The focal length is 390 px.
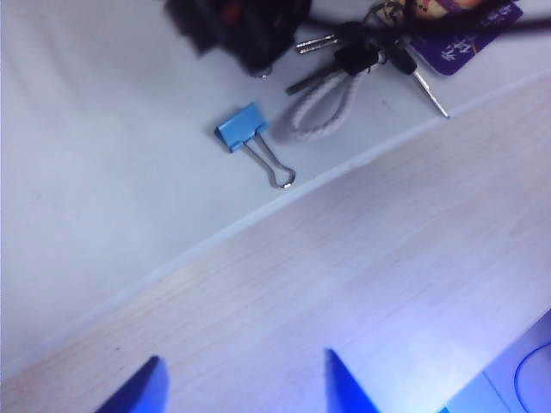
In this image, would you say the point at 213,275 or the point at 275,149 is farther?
the point at 213,275

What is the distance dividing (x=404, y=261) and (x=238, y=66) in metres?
0.170

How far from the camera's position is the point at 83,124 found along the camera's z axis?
20.1cm

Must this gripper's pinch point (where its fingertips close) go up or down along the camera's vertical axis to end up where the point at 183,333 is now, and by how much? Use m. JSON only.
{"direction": "down", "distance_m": 0.037}

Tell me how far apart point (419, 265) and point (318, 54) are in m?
0.158

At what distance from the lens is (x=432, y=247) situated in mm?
283

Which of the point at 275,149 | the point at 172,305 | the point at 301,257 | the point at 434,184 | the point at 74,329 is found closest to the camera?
the point at 74,329

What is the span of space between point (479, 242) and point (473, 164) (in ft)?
0.208

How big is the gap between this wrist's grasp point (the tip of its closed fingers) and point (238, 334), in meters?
0.151

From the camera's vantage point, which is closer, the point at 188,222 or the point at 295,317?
the point at 188,222

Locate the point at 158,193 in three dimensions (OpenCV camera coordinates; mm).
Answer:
(-62, -7, 197)

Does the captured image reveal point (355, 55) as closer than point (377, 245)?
Yes

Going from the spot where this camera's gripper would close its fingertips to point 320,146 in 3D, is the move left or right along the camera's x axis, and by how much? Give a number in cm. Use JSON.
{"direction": "right", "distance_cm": 3.1}

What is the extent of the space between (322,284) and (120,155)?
0.146m

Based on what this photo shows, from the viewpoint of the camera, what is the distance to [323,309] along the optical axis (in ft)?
0.833

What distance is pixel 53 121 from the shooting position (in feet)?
0.651

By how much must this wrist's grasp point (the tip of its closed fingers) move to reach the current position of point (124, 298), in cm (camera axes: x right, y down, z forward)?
(-6.3, 0.4, 8.5)

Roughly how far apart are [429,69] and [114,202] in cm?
20.6

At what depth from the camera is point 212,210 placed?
0.655 feet

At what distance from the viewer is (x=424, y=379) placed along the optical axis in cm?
25.2

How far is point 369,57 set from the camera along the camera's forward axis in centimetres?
22.8

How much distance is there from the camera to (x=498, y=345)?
0.884ft

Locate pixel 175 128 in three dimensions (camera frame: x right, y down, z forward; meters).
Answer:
(-0.058, -0.042, 0.210)

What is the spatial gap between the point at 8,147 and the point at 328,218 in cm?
18.9

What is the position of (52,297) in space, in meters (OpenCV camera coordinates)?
(-0.102, 0.040, 0.174)

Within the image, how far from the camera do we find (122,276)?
18.2cm

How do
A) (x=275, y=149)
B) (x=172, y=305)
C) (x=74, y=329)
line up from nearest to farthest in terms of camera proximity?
(x=74, y=329), (x=275, y=149), (x=172, y=305)
